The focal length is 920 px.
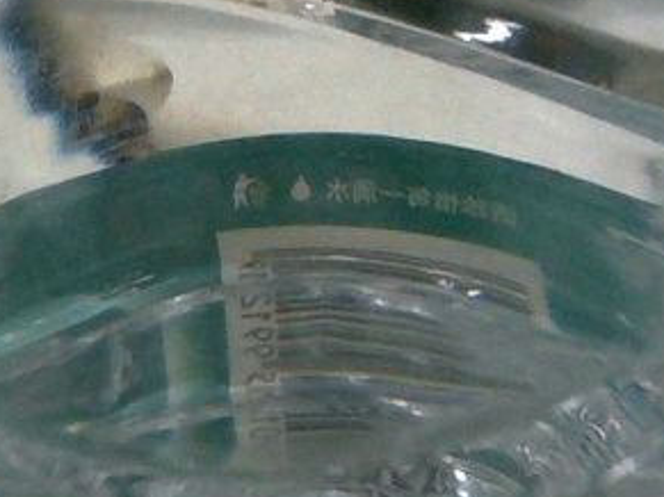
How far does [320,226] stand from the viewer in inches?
4.07

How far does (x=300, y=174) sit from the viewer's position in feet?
0.352

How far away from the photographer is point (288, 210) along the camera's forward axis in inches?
4.12

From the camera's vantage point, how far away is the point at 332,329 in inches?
3.92

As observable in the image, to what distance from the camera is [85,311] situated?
4.10 inches
